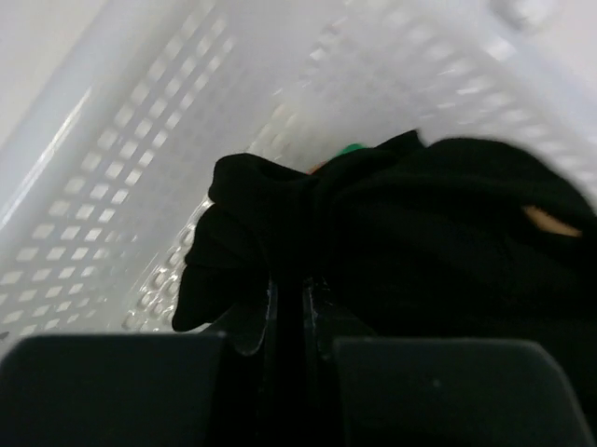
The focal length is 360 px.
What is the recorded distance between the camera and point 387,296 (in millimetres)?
119

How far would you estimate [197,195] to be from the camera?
223mm

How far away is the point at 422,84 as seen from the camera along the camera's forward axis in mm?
169

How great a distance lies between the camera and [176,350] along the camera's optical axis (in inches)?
1.47

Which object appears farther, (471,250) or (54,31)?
(54,31)

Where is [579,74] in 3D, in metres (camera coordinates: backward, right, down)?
(-0.247, 0.192, -0.105)

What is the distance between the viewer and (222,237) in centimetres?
11.9

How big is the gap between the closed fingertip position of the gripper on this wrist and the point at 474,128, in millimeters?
111

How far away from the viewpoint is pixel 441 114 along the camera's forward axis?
17.9 centimetres

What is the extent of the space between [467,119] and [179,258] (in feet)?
0.577

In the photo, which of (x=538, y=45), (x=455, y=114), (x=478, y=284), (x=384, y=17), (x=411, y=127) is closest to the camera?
(x=478, y=284)

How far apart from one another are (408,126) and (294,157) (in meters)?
0.069

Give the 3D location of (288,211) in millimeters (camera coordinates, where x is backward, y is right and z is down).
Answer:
(-117, -4, -5)

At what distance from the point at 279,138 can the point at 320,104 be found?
32mm

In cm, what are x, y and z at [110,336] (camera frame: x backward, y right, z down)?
(-3.5, -1.8, 1.1)

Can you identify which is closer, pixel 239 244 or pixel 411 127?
pixel 239 244

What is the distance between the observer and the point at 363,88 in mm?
192

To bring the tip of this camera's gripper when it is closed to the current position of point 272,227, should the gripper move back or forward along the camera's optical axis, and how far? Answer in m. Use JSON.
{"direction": "back", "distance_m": 0.034}

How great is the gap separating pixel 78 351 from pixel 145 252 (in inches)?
7.63

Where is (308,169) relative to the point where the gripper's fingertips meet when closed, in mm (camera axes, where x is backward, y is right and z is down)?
(-77, 7, -55)

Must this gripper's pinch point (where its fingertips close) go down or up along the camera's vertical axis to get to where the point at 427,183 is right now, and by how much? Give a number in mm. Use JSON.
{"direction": "up", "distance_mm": 34}

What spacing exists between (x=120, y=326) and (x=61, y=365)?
214mm

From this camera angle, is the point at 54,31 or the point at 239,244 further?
the point at 54,31

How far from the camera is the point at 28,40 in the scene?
0.208 metres

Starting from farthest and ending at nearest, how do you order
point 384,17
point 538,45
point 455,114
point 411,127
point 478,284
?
1. point 538,45
2. point 411,127
3. point 455,114
4. point 384,17
5. point 478,284

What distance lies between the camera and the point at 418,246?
0.118 m

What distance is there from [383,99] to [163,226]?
0.470 ft
